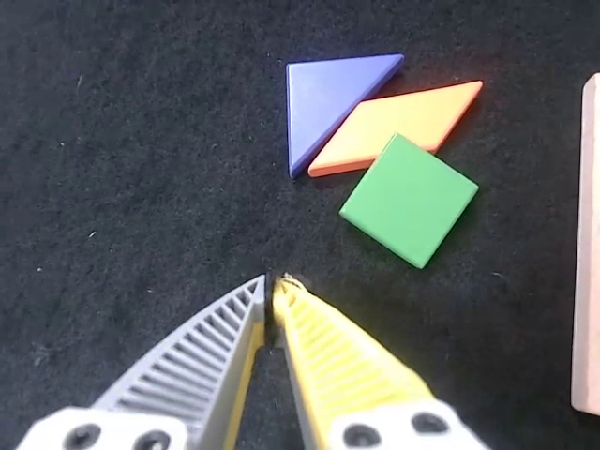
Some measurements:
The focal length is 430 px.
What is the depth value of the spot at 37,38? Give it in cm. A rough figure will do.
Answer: Approximately 20 centimeters.
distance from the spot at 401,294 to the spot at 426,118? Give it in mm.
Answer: Approximately 66 millimeters.
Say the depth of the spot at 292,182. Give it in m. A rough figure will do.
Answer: Approximately 0.17 meters.
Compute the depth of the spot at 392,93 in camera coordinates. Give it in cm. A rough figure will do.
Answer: Approximately 17 centimeters.
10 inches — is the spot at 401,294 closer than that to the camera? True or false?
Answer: True.
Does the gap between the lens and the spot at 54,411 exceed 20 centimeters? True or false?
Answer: False.
